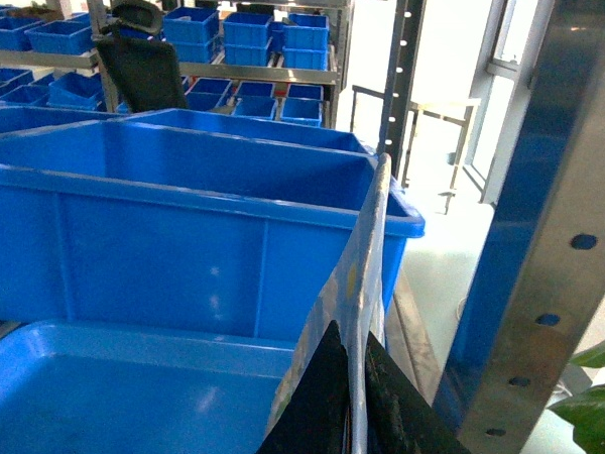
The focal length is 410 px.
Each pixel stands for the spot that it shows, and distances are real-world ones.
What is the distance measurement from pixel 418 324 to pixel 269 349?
0.222m

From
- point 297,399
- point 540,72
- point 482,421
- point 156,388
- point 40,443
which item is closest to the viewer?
point 297,399

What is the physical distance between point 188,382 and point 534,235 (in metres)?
0.326

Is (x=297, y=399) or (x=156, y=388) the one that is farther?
(x=156, y=388)

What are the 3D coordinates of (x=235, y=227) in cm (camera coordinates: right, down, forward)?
(-6.0, 0.1, 36.6)

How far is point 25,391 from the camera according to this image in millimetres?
356

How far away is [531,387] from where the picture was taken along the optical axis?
0.247m

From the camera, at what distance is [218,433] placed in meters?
0.334

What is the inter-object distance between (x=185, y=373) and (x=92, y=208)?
0.588ft

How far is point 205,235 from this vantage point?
0.370 metres

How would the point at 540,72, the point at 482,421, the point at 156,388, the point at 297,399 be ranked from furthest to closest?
the point at 156,388 → the point at 482,421 → the point at 540,72 → the point at 297,399

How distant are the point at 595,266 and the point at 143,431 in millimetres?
346

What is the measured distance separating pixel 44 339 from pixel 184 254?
17.2 cm

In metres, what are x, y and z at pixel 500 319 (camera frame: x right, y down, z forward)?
(0.103, 0.048, 0.205)

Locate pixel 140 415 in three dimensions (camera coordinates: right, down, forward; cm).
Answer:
(-14.0, 16.3, 34.4)

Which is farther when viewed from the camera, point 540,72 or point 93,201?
point 93,201

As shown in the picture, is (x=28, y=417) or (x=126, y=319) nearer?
(x=28, y=417)

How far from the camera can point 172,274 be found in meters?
0.387

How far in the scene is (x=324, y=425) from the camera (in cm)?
6.5

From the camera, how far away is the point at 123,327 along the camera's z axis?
1.329 ft

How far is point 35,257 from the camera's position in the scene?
0.386 meters

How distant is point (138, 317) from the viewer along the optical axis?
40.7 centimetres

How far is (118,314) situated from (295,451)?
39.6 cm
